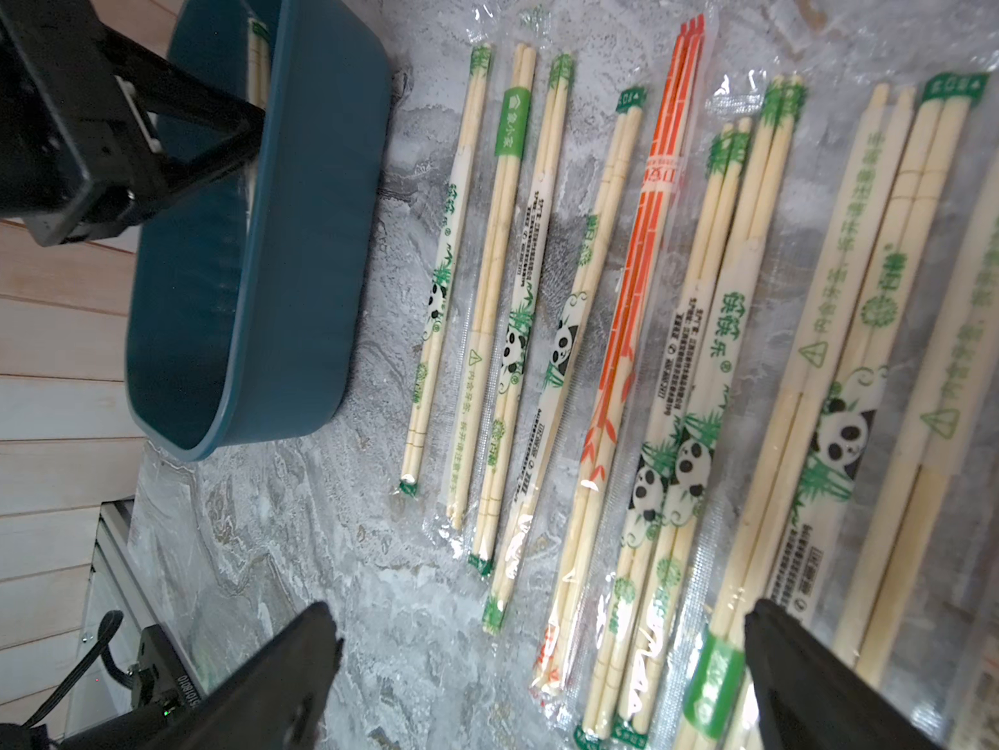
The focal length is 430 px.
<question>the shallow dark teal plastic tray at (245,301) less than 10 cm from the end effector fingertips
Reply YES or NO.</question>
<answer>NO</answer>
